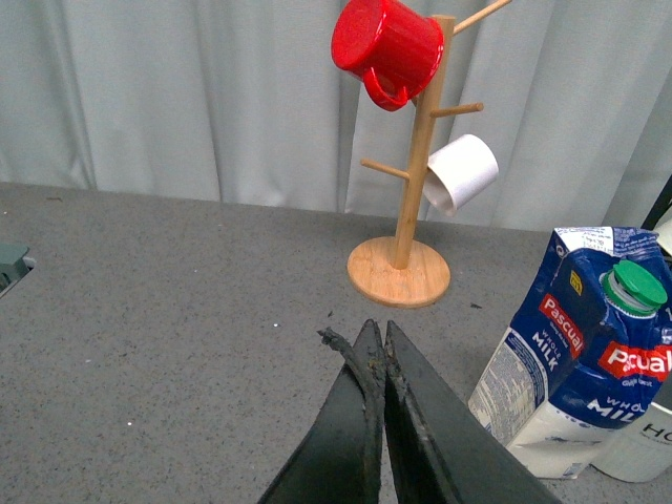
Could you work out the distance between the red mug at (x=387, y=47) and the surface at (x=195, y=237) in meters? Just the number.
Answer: 0.368
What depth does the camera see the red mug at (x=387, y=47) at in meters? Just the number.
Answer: 0.331
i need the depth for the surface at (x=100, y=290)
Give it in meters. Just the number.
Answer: 0.484
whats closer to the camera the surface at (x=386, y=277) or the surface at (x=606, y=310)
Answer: surface at (x=606, y=310)
